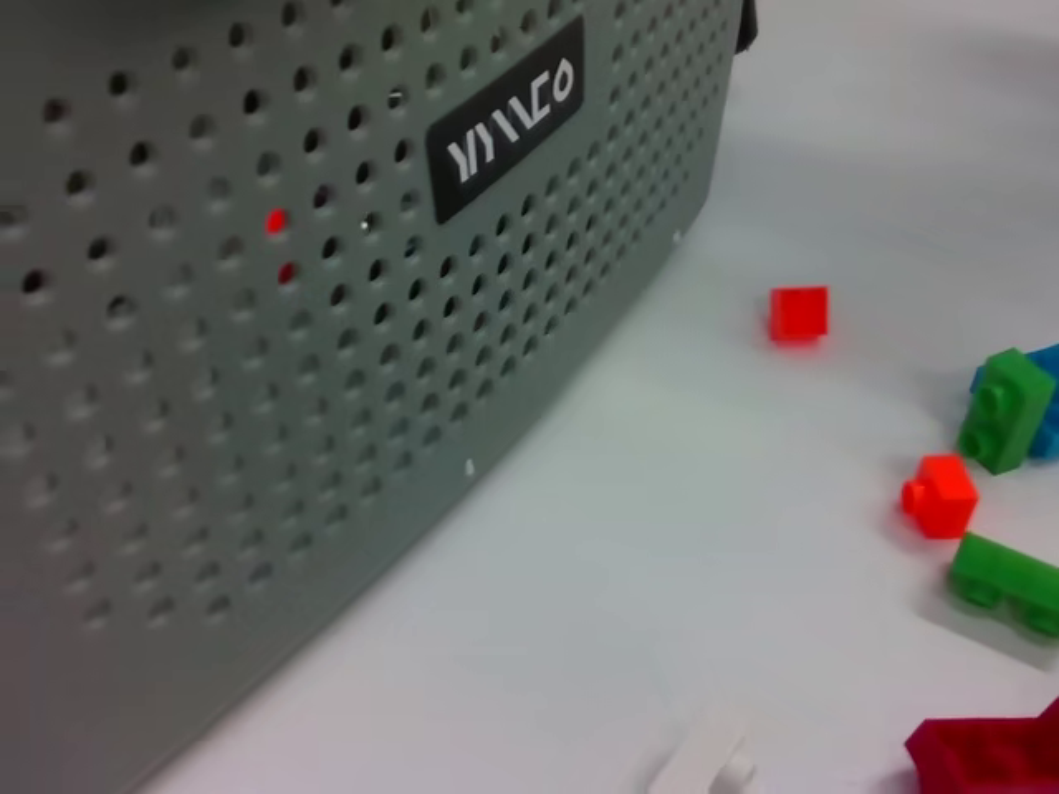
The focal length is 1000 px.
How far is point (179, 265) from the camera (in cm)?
15.2
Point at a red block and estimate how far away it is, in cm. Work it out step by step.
Position in the image: (800, 311)
Opposite edges: (768, 317), (829, 317)
Span in the image = 829 − 768 = 61 px
Actual span ≈ 1.8 cm
Depth = focal length × actual span / span in the image = 1000 × 1.8 / 61 = 29.5 cm
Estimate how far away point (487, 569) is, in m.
0.254
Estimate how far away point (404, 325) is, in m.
0.205
